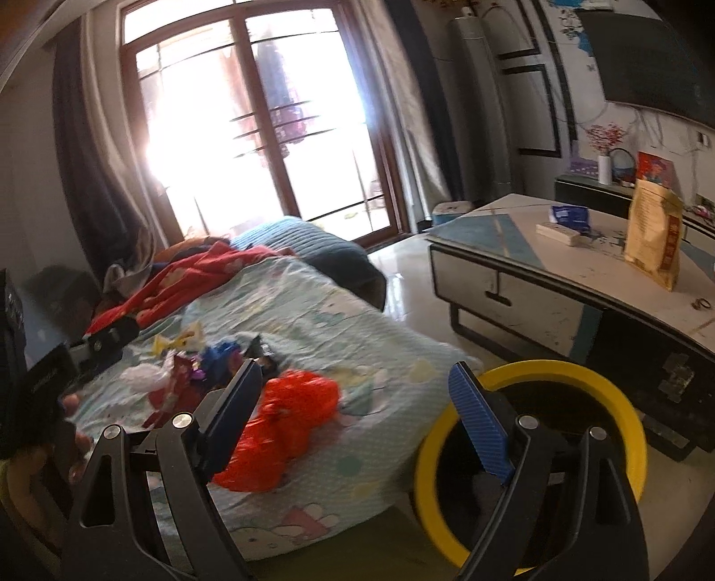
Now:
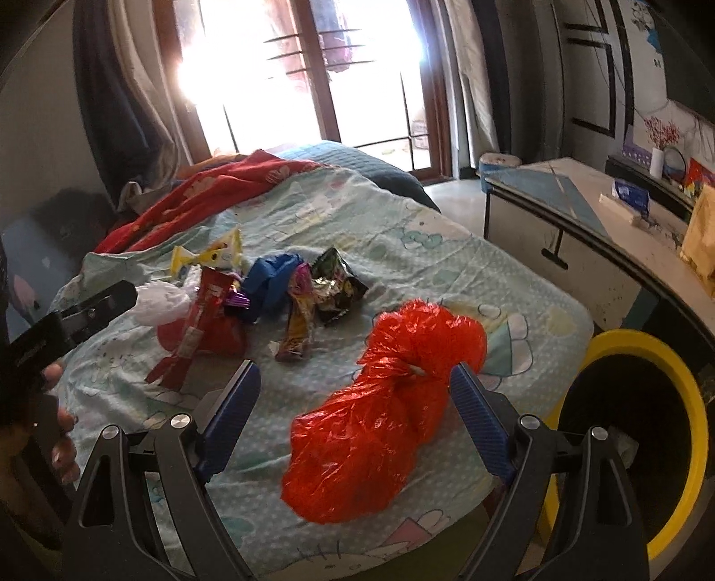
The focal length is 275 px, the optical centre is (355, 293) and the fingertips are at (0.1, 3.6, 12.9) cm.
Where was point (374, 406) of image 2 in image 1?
[261, 430]
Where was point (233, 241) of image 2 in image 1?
[197, 330]
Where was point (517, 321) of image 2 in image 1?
[381, 375]
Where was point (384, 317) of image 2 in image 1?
[270, 382]
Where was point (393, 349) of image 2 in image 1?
[273, 399]
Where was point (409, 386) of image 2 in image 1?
[280, 420]
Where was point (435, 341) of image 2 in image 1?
[297, 394]
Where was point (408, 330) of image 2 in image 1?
[282, 388]
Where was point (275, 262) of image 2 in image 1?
[220, 348]
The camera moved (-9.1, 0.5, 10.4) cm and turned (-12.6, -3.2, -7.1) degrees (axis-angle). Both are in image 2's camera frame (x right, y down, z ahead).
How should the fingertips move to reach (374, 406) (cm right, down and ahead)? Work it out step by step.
In image 1: (261, 430)
Lens distortion: too large to triangulate
Depth by eye ≈ 12.2 cm
Right of the camera ≈ 0.9 cm
Down from the camera ≈ 5.3 cm
From the fingertips = (right, down, depth) − fingertips = (0.9, 5.3, 12.2) − (0.1, 3.6, 12.9) = (0.8, 1.7, -0.7) cm
Would the fingertips close on that exact spot? maybe
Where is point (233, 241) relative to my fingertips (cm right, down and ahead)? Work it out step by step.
In image 1: (197, 330)
Lens distortion: too large to triangulate
Depth by eye ≈ 31.7 cm
Right of the camera ≈ -15.5 cm
Down from the camera ≈ -6.6 cm
From the fingertips = (right, down, depth) − fingertips = (-15.5, -6.6, 31.7) − (0.1, 3.6, 12.9) = (-15.6, -10.2, 18.8) cm
Would the fingertips close on that exact spot? no
